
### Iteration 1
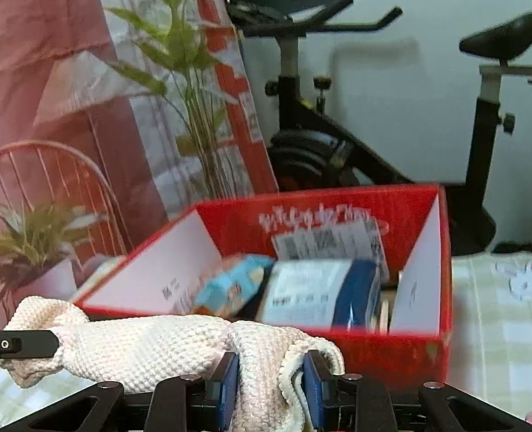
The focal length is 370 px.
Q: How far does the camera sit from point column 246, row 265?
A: 36.7 centimetres
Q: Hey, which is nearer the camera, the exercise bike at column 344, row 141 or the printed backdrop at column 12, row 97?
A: the printed backdrop
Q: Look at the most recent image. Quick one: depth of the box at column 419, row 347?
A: 17.3 centimetres

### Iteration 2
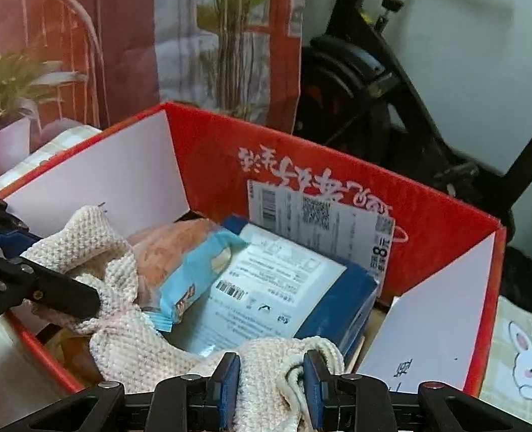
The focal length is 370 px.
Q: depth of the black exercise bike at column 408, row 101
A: 86.0 centimetres
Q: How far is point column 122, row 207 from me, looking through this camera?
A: 31.5 centimetres

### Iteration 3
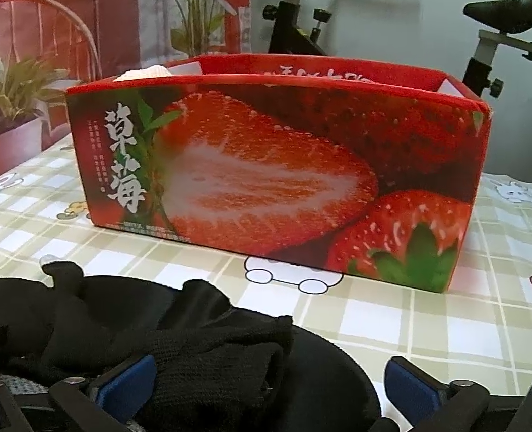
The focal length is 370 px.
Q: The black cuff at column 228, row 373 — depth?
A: 12.1 centimetres
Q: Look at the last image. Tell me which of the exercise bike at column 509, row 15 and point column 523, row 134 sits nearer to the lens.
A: the exercise bike at column 509, row 15
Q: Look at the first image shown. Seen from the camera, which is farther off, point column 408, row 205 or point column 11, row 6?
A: point column 11, row 6
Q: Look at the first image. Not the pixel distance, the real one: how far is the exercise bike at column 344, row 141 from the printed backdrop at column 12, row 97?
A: 87.0 centimetres
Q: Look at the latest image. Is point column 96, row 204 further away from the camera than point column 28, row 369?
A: yes
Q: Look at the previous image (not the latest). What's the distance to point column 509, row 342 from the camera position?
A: 29.0 centimetres
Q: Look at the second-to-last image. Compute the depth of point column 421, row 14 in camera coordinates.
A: 96.5 centimetres
